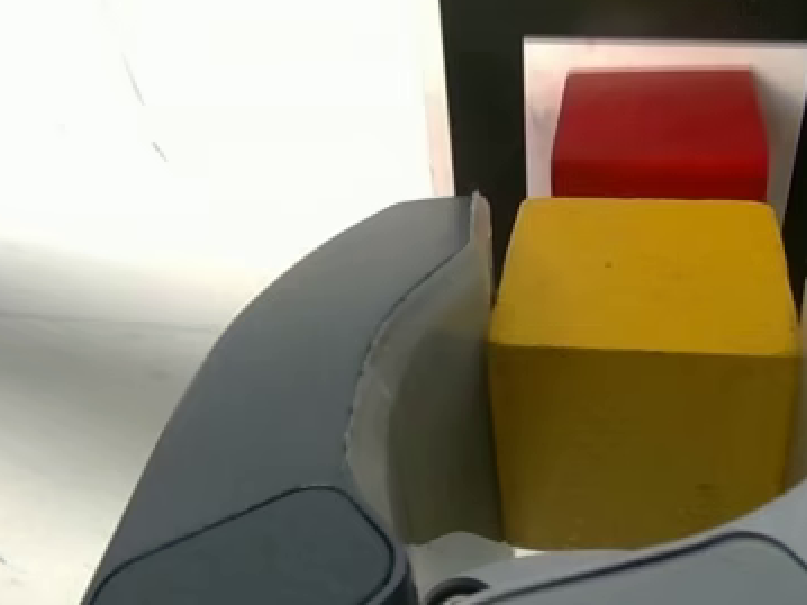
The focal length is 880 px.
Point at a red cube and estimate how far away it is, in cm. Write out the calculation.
Pixel: (659, 133)
Opposite edges: (556, 134), (767, 134)
Span in pixels = 767 - 556 = 211 px
Actual span: about 4.0 cm
Depth = focal length * actual span / span in pixels = 880 * 4.0 / 211 = 16.7 cm
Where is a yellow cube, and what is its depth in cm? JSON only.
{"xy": [641, 365], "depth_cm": 10.7}
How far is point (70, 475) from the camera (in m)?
0.319
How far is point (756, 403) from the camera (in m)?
0.106
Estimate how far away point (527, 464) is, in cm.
11.7
